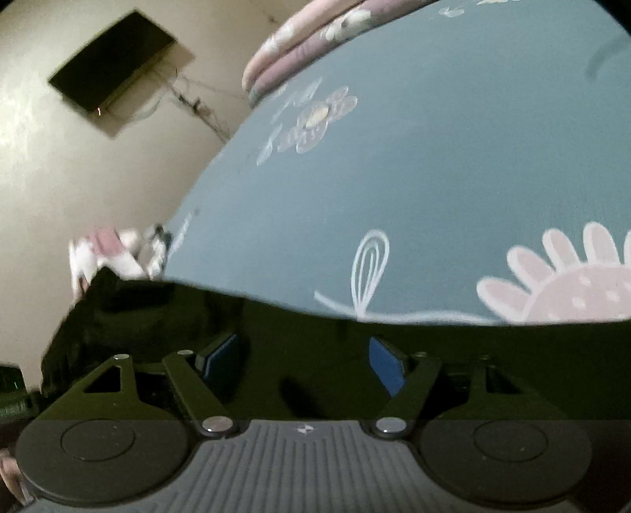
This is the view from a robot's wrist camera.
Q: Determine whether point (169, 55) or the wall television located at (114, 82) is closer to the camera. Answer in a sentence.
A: From the camera's viewpoint, the closer of point (169, 55) and the wall television located at (114, 82) is the wall television located at (114, 82).
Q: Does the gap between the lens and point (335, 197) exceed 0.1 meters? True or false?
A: true
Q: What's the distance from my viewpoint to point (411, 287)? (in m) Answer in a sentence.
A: Looking through the camera, point (411, 287) is about 0.166 meters away.
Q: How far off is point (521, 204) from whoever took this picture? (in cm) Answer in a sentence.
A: Point (521, 204) is at a depth of 13.5 centimeters.
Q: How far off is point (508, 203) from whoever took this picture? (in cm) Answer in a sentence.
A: Point (508, 203) is at a depth of 14.3 centimeters.
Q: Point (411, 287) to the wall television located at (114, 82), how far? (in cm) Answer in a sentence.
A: Measured point to point, point (411, 287) and the wall television located at (114, 82) are 177.2 centimeters apart.
